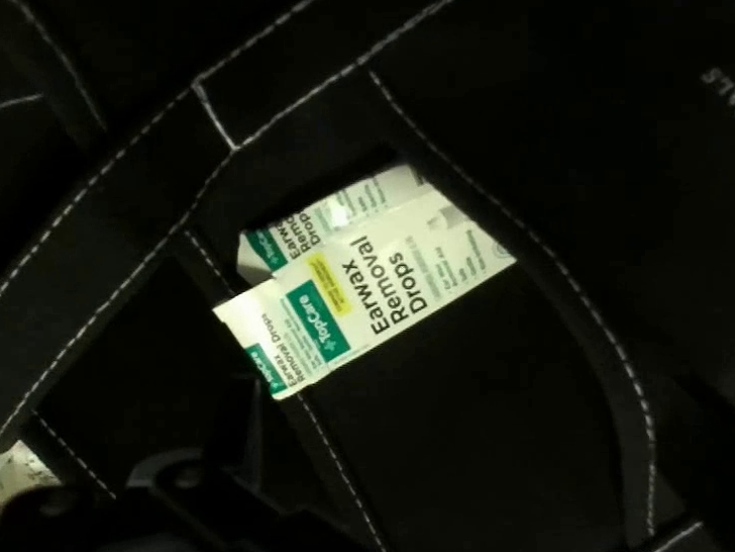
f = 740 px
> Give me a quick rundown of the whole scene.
The view is mostly dark, with black fabric and strips edged in white dashed stitching. Near the middle, a couple of light-coloured product cartons are brightly lit and partly tucked behind a fabric strip. A dark mechanical part shows along the bottom left.
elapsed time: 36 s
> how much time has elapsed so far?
36 seconds have elapsed.
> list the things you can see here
Two white and green cartons, black fabric with white stitching, a dark gripper-like part at the bottom edge and a bit of something pale at the lower left.
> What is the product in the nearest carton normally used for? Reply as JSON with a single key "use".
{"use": "loosening and removing earwax"}
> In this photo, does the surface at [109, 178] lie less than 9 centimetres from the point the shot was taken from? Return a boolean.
false
